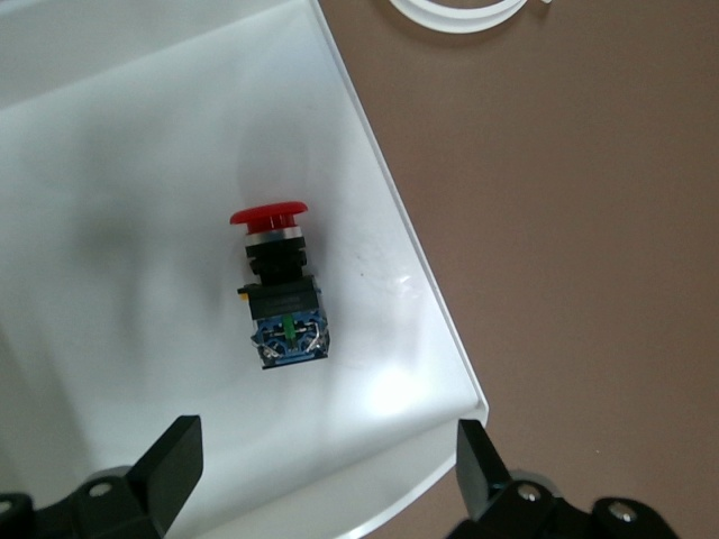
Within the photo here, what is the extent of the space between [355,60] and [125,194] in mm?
236

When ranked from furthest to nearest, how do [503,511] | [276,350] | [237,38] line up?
1. [237,38]
2. [276,350]
3. [503,511]

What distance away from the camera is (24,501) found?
11.1cm

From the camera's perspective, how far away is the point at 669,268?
1.284 ft

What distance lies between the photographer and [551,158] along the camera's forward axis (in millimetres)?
384

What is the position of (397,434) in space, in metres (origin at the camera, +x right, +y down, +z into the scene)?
(0.019, 0.089, 0.238)

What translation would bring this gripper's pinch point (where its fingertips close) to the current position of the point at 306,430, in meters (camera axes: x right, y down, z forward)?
(-0.020, 0.026, 0.070)

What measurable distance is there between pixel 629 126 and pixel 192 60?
0.37 meters

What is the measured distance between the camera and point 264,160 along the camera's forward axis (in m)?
0.23

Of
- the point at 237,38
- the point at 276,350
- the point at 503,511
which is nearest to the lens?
the point at 503,511

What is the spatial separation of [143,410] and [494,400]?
11.23 inches

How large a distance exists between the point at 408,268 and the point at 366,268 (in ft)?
0.07

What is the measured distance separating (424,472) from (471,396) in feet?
0.17

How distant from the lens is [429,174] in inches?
14.91

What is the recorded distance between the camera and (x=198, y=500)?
0.751 feet

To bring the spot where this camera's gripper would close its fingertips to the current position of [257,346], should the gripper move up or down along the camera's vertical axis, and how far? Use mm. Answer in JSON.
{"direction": "up", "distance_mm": 24}

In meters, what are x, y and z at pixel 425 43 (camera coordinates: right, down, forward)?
(0.055, -0.199, 0.376)

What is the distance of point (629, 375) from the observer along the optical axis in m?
0.39

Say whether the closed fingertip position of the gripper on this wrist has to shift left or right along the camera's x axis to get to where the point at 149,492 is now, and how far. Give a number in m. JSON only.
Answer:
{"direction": "left", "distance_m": 0.045}

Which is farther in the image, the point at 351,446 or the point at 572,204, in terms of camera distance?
the point at 572,204

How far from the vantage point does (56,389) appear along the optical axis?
0.23 meters

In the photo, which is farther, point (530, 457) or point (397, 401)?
point (530, 457)

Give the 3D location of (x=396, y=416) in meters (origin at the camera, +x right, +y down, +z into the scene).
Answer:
(0.018, 0.080, 0.238)

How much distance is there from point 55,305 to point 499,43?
38.8cm

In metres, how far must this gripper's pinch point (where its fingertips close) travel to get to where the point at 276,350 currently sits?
0.06

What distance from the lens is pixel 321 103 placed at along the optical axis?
0.23m
